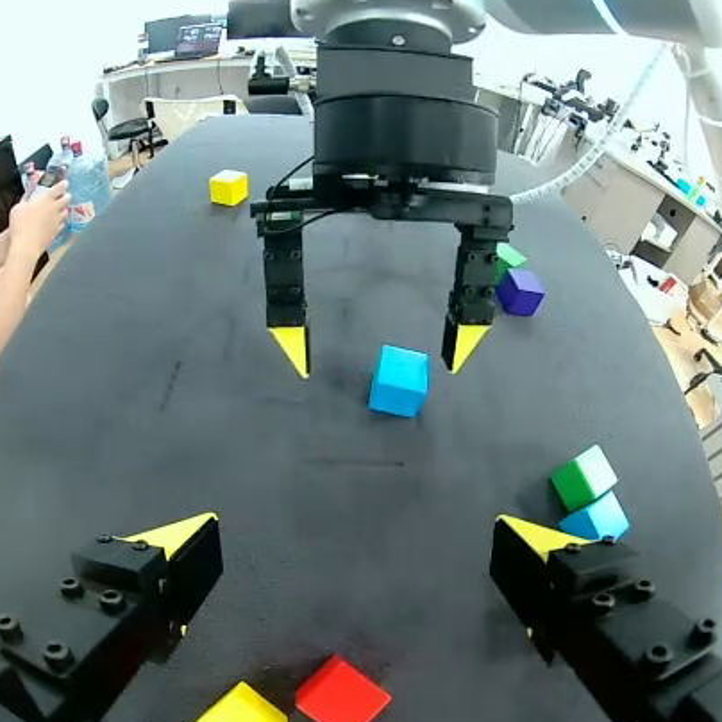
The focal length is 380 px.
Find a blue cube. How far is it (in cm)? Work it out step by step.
Pixel: (399, 388)
Edges: (394, 413), (408, 350)
Size in pixels = √((408 - 394)² + (413 - 350)²) = 65 px
Physical size ≈ 4.0 cm
Distance from the camera = focal length · physical size / size in pixels = 380 · 4.0 / 65 = 23.4 cm
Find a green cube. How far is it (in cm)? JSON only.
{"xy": [581, 481], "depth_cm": 20.3}
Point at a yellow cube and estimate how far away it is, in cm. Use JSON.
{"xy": [227, 186], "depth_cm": 34.3}
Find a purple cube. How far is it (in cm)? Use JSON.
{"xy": [519, 290], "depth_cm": 29.6}
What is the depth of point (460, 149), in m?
0.098
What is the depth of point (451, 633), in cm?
16.7
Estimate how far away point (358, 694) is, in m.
0.122
